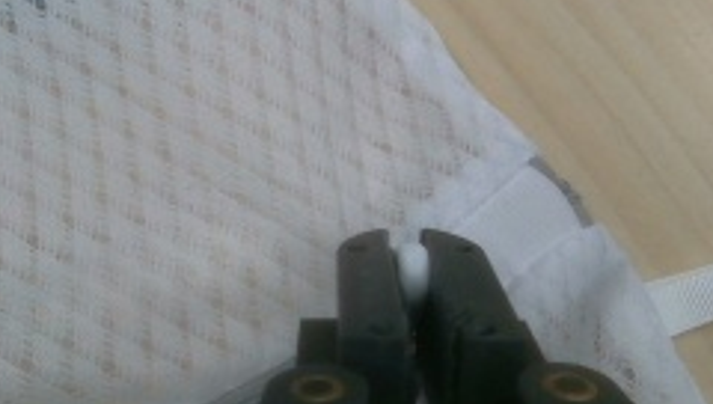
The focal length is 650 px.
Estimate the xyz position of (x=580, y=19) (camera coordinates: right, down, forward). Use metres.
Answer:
(0.053, -0.043, 0.156)

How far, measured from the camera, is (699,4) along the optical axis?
0.530ft

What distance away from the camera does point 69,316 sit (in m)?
0.120

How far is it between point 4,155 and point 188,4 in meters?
0.050

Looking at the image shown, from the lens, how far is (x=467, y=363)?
71 millimetres

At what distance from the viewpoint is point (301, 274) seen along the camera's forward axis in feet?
0.422

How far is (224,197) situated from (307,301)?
0.027 metres

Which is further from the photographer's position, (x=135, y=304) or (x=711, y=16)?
(x=711, y=16)

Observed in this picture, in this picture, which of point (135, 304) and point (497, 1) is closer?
point (135, 304)

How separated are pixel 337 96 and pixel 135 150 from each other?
44mm

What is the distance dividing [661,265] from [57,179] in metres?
0.126

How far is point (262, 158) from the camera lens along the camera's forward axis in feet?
0.443

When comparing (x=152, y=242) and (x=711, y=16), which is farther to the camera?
(x=711, y=16)

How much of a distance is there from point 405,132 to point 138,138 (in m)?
0.056

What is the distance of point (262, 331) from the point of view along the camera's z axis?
12.4 centimetres

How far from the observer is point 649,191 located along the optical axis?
14.3 cm

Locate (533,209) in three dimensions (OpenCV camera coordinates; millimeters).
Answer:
(37, 2, 135)

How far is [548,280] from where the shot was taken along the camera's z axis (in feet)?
0.426

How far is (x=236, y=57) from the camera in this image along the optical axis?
5.53 inches

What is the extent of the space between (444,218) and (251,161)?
0.042m

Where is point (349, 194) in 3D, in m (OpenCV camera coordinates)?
(-0.002, -0.001, 0.135)
